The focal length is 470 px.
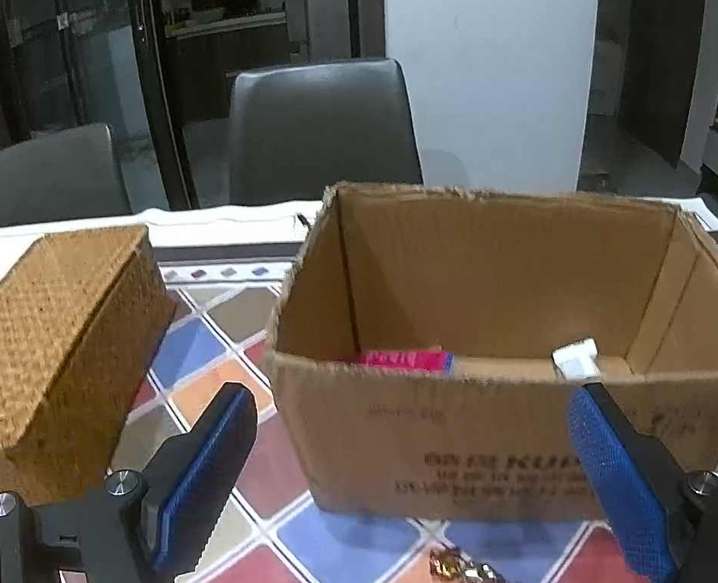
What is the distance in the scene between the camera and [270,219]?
0.585m

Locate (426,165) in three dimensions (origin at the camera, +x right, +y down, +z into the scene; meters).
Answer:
(0.198, -0.375, 1.357)

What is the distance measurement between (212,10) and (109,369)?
3587 millimetres

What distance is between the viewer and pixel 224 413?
10.0 cm

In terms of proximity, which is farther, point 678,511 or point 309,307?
point 309,307

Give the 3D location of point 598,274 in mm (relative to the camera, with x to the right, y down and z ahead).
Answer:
(163, -10, 291)

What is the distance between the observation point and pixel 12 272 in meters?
0.370

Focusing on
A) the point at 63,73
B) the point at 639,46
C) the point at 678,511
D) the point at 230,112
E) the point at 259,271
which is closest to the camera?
the point at 678,511

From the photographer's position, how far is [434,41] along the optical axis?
3.682 feet

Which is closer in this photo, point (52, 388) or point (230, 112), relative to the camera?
point (52, 388)

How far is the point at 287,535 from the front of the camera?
26.7cm

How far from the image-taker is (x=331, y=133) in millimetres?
923

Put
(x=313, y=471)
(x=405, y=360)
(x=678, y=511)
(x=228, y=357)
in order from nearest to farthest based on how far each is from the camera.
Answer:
(x=678, y=511) → (x=313, y=471) → (x=405, y=360) → (x=228, y=357)

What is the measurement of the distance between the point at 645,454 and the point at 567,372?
0.263m

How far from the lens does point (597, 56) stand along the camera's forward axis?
2.734m

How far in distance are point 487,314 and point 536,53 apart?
1.105 meters

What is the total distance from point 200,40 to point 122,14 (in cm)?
196.1

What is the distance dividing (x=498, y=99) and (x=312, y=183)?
64.1 centimetres

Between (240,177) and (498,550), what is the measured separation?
873 millimetres

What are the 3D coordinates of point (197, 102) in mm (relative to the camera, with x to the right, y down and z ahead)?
(-1240, -1383, 3174)

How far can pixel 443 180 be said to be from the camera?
1387 mm

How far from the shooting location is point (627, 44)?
2.646 meters

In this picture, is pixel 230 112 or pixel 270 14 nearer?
pixel 230 112
